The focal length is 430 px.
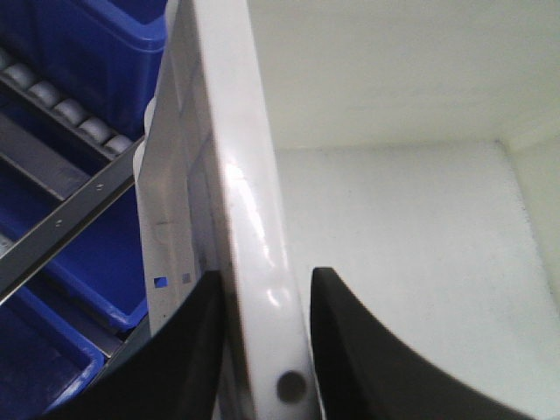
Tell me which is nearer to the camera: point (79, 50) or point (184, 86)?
point (184, 86)

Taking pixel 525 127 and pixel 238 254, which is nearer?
pixel 238 254

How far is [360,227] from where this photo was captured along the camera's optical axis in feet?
1.171

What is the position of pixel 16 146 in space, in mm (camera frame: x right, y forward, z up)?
(-244, 423, 44)

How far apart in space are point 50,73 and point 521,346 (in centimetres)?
53.5

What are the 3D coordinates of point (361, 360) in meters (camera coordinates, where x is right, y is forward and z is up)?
(0.016, 0.076, -0.029)

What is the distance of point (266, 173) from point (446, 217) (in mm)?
330

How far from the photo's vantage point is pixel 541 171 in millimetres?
417

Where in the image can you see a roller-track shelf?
[70, 111]

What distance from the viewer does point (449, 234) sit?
389 mm

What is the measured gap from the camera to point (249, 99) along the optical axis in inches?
4.55

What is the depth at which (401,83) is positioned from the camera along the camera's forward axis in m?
0.288

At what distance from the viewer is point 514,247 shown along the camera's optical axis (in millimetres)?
415

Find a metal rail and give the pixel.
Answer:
(61, 228)

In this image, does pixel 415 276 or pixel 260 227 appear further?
pixel 415 276

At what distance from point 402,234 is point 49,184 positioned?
331mm

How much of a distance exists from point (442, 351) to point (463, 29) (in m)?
0.244

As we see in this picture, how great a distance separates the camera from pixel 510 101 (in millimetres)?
354

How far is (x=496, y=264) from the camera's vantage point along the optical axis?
1.309 feet
